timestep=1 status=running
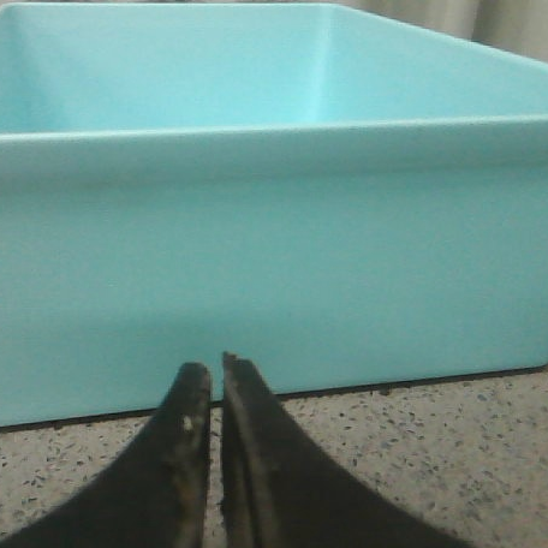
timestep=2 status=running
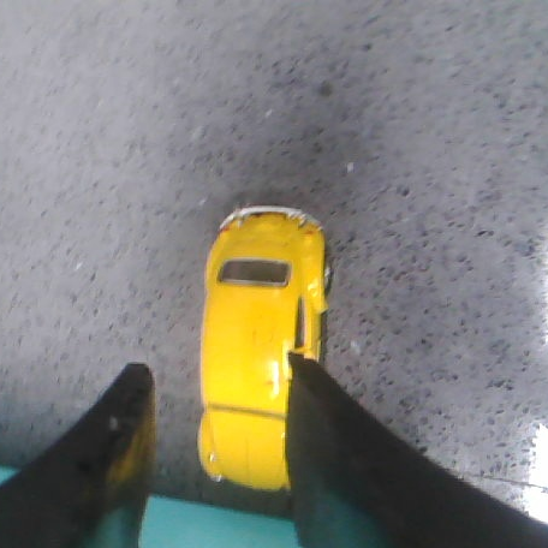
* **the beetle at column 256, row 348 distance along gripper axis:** 83 mm
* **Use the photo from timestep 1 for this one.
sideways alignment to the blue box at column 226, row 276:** right by 5 mm
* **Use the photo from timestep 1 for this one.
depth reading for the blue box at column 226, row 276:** 178 mm
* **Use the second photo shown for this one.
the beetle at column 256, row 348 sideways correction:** right by 16 mm
